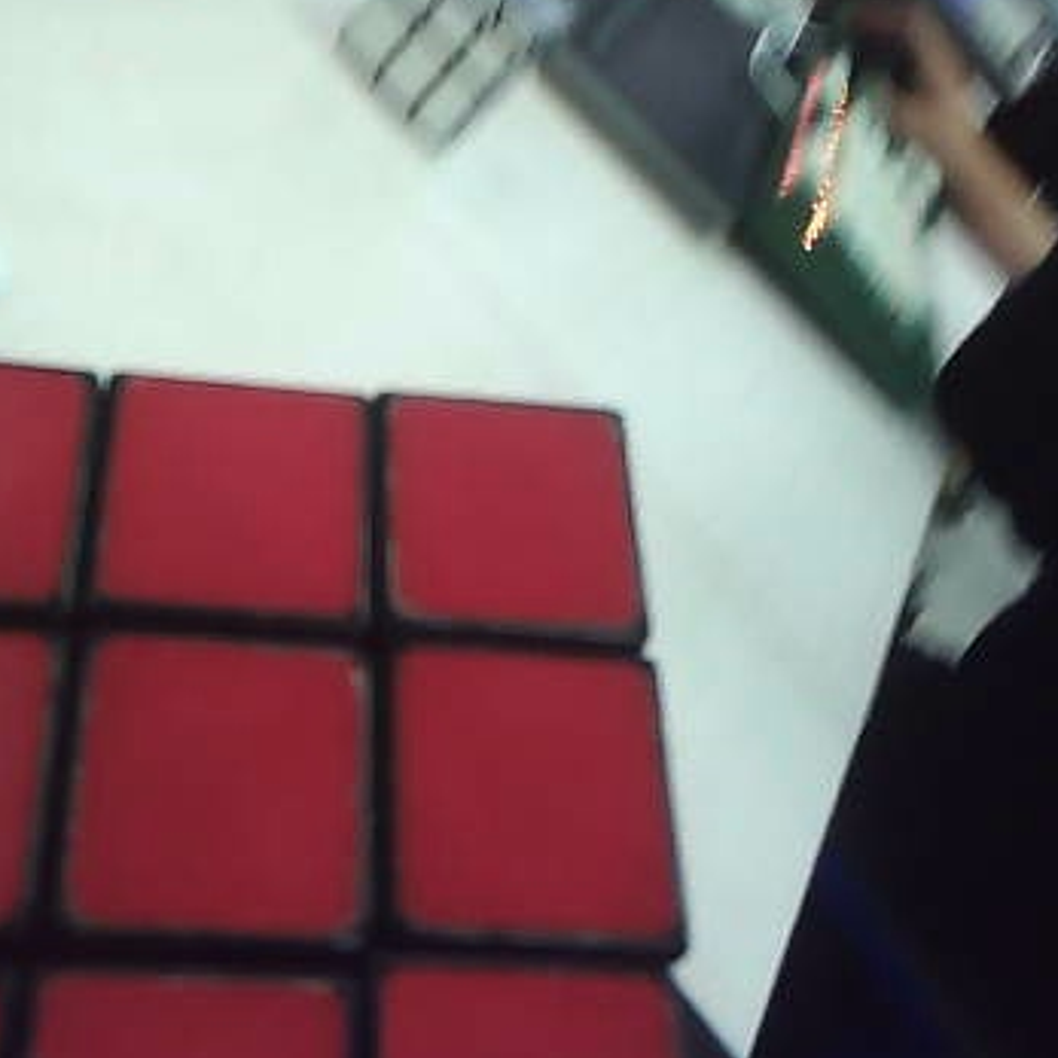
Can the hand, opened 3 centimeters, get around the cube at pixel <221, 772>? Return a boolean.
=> true
